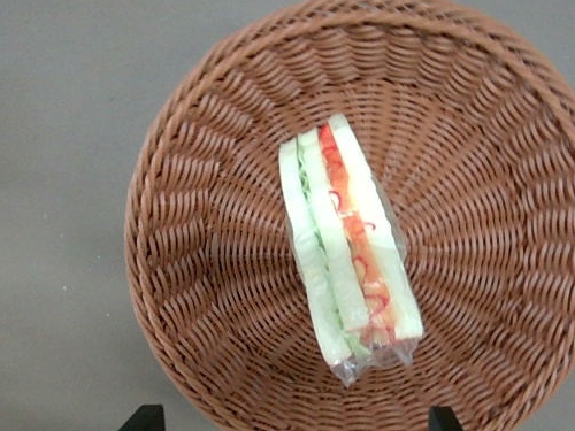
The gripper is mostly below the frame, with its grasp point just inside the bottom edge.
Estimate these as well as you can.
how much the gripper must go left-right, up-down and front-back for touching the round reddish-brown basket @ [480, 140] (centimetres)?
right: 10.9cm, up: 11.4cm, forward: 14.8cm
